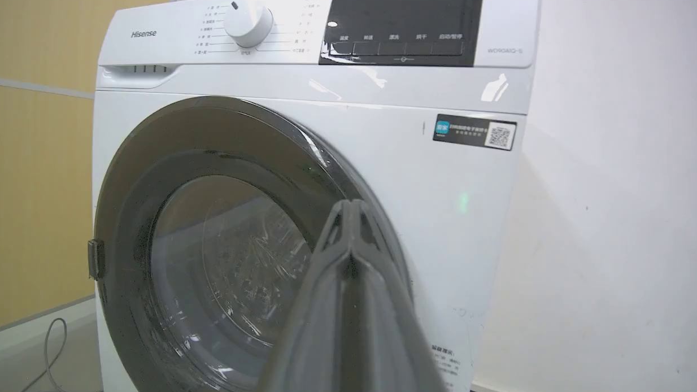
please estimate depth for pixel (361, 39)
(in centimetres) About 27.4 cm.
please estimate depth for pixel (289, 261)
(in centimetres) About 36.0 cm.
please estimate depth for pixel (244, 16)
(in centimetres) About 30.4 cm.
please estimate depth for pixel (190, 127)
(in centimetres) About 32.0 cm.
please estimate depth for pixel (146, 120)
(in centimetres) About 34.2 cm.
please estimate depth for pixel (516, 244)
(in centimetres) About 69.5 cm.
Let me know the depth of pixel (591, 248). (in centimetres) About 64.5 cm.
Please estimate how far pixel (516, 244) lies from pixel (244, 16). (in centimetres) About 74.2 cm.
